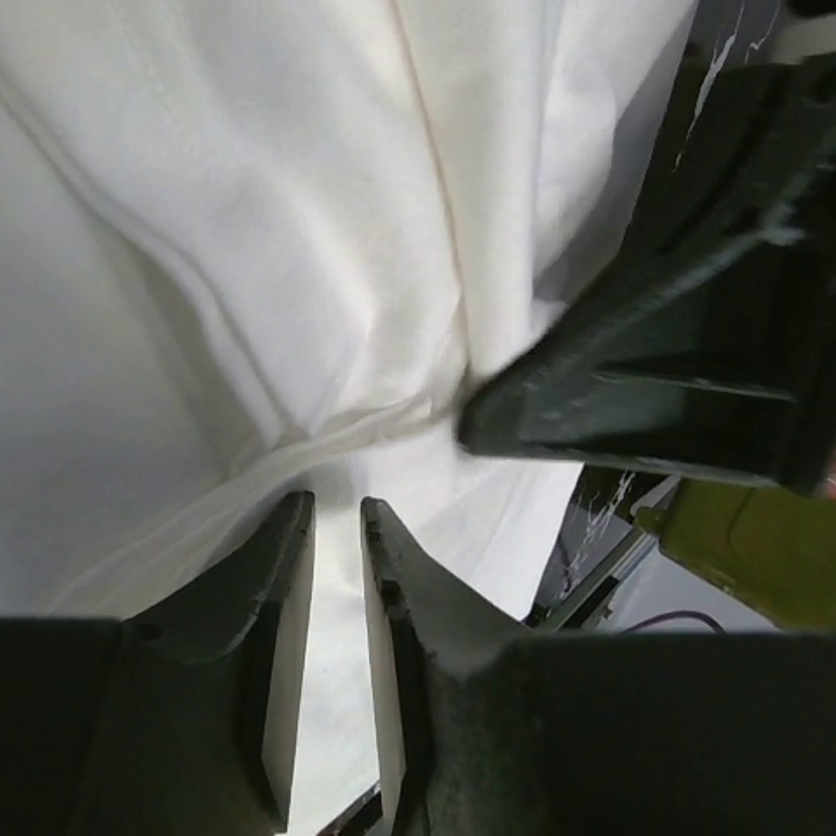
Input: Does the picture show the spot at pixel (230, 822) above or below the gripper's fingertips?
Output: below
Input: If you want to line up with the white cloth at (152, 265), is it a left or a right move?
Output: left
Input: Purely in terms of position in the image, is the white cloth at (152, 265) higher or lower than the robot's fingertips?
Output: higher
